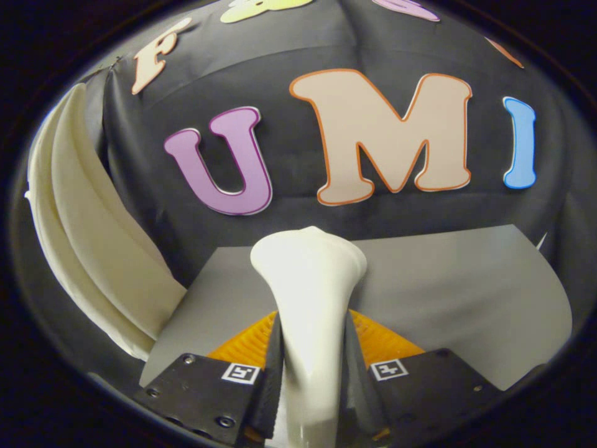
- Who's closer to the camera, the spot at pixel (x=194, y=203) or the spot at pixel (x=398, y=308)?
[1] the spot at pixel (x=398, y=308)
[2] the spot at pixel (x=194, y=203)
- [1] the spot at pixel (x=398, y=308)
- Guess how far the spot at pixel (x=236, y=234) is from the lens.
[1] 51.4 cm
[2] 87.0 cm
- [1] 51.4 cm
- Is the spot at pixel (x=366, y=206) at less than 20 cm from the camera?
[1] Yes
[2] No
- [2] No
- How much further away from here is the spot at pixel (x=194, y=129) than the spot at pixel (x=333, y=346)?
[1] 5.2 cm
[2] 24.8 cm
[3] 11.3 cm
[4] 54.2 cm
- [2] 24.8 cm
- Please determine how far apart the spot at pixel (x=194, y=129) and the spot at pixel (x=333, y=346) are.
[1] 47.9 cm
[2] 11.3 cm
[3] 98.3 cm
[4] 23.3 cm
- [1] 47.9 cm
